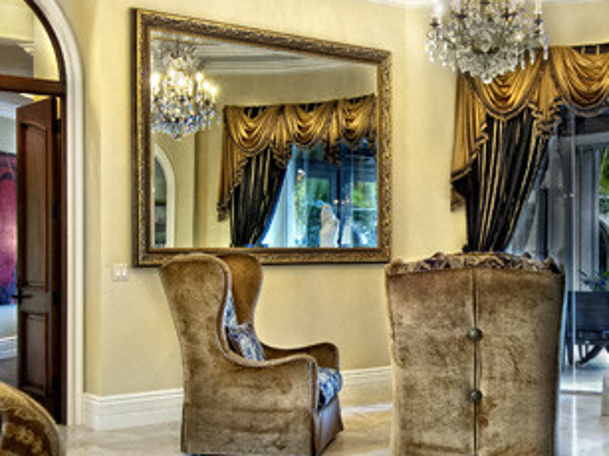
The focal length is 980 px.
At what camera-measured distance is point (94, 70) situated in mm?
6440

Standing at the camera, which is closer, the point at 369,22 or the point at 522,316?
the point at 522,316

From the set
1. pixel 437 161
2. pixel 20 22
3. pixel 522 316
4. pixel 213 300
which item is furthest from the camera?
pixel 437 161

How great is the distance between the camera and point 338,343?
290 inches

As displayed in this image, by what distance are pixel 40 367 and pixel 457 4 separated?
3.70 metres

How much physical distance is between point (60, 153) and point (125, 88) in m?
0.63

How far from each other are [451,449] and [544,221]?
160 inches

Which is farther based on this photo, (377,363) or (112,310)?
(377,363)

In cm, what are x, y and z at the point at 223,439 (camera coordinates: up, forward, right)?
(-119, 554, -45)

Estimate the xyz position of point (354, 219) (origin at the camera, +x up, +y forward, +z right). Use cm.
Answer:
(7, 740, 38)

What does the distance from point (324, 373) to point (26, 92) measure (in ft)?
8.85

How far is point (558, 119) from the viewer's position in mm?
7380

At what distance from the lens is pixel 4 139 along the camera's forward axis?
1178cm

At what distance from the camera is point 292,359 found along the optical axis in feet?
17.9

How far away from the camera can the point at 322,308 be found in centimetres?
728

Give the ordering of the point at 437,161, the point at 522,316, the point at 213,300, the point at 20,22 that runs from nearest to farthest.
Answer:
1. the point at 522,316
2. the point at 213,300
3. the point at 20,22
4. the point at 437,161

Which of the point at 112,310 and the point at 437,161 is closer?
the point at 112,310

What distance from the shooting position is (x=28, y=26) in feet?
21.7

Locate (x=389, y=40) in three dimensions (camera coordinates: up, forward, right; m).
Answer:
(1.46, 7.62, 0.67)

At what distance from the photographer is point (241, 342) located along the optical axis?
224 inches

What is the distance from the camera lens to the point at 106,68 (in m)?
6.42

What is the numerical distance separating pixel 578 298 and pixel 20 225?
419 cm

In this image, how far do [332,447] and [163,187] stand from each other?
6.85ft
